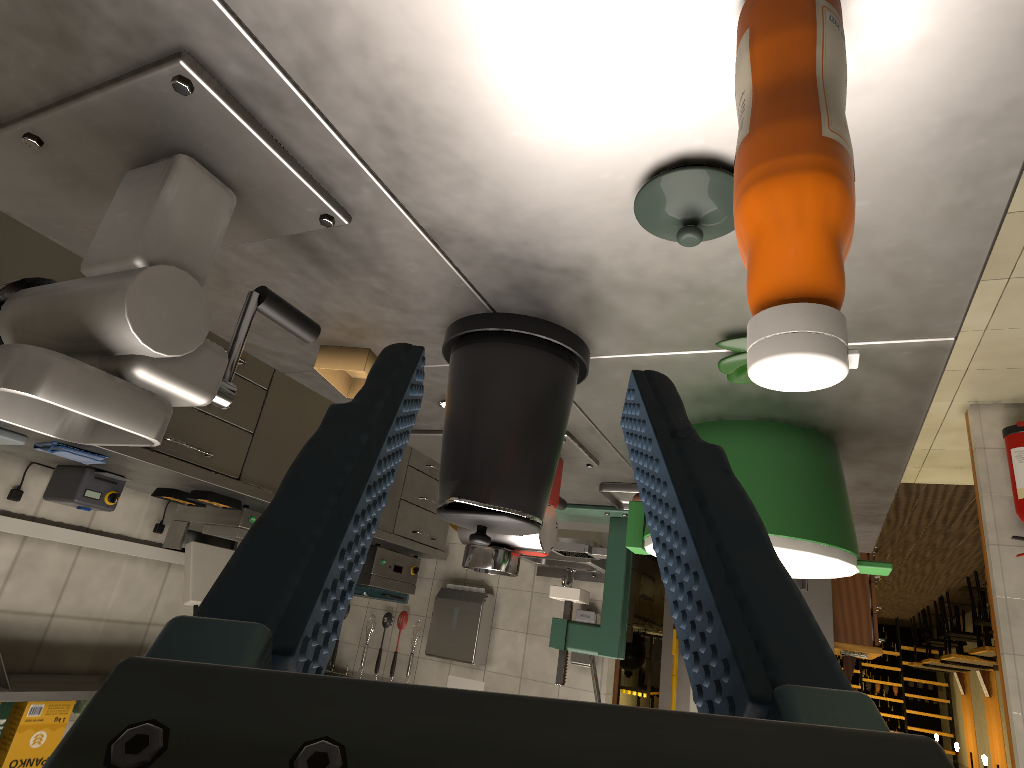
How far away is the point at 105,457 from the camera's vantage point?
183.5cm

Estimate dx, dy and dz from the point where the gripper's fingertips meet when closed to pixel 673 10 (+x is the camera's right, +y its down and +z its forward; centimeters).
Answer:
(8.4, -20.4, 16.6)

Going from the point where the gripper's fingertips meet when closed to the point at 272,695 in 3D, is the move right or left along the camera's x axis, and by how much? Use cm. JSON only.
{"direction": "left", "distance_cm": 2.6}

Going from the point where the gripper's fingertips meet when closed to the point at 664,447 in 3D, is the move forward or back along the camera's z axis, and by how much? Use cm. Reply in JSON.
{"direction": "back", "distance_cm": 4.0}

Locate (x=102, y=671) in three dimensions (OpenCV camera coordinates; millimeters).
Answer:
(-1607, 1128, 2402)

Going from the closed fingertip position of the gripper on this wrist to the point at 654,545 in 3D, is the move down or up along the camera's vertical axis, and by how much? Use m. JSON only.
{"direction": "down", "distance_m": 0.032}

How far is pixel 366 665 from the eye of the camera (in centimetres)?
334.6

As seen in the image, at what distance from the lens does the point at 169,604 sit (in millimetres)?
2658

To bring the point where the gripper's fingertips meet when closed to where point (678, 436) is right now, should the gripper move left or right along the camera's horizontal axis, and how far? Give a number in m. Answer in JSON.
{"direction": "right", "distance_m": 0.032}

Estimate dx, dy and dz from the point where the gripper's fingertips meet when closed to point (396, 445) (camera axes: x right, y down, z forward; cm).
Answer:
(-2.8, 1.3, -3.7)

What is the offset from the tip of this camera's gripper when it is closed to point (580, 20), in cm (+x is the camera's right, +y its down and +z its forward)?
(3.5, -20.7, 17.9)

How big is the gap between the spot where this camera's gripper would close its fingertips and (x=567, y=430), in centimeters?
86.1

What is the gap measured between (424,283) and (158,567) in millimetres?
2588

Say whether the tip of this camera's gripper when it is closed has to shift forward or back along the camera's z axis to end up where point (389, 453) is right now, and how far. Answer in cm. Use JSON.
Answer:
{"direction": "back", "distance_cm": 4.2}

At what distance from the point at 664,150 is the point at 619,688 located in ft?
29.853

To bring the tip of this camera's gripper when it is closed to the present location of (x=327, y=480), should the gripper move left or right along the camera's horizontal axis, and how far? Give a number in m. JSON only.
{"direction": "left", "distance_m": 0.035}

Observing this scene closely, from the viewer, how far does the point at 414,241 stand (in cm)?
57.7

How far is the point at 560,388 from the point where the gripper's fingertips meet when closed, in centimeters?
52.0

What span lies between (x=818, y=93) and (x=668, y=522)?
243 mm

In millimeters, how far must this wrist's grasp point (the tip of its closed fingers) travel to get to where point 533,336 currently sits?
514
